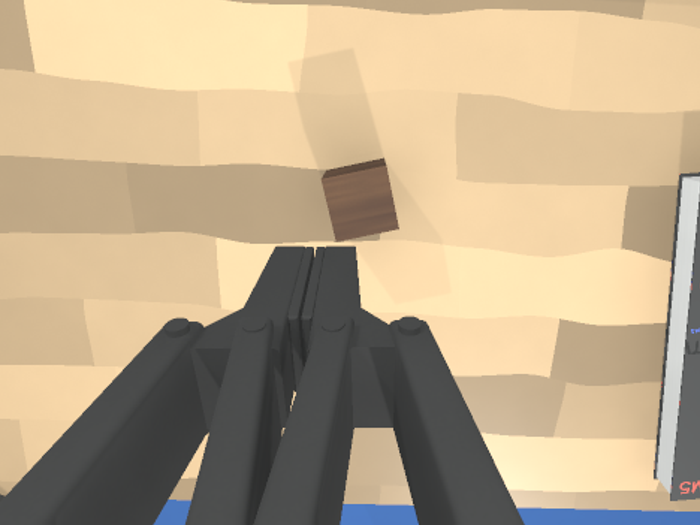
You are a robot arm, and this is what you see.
Move the end effector until it points at point column 17, row 60 — how far in each direction, sideways and vertical?
A) 6 inches right; 2 inches up
B) 6 inches right; 2 inches down
C) 6 inches left; 2 inches down
D) 6 inches left; 2 inches up
-> D) 6 inches left; 2 inches up
Tell me the up/down offset of point column 525, row 81 relative to the end effector's line of sight in the wrist image.
A) 1 inch up
B) 1 inch down
-> A) 1 inch up
How far in front of the tool tip does the cube sit along the gripper's axis, ignoring sideways offset in inches? No need to be exact.
-> 4 inches
Gripper needs to go left or right to reach point column 489, row 171?
A) right
B) left
-> A) right
